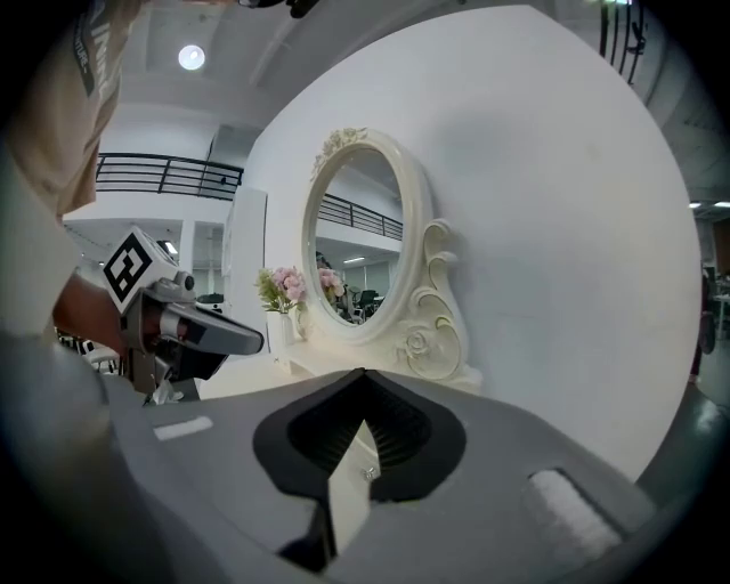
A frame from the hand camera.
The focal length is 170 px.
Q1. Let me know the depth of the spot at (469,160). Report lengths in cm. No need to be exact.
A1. 29

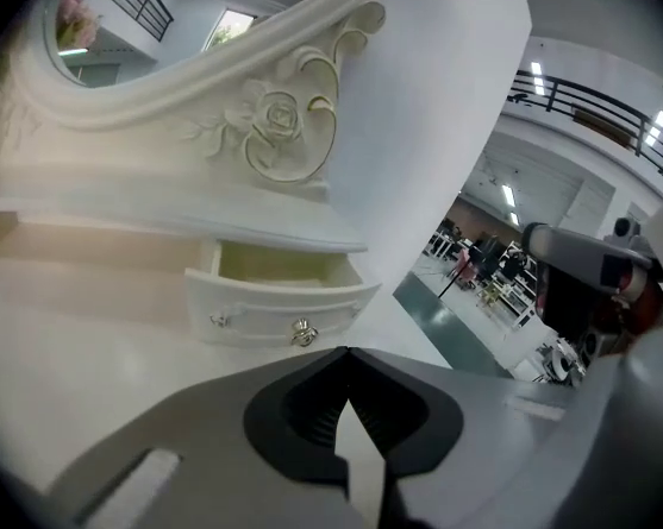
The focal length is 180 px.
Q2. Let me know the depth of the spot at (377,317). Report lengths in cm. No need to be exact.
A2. 26

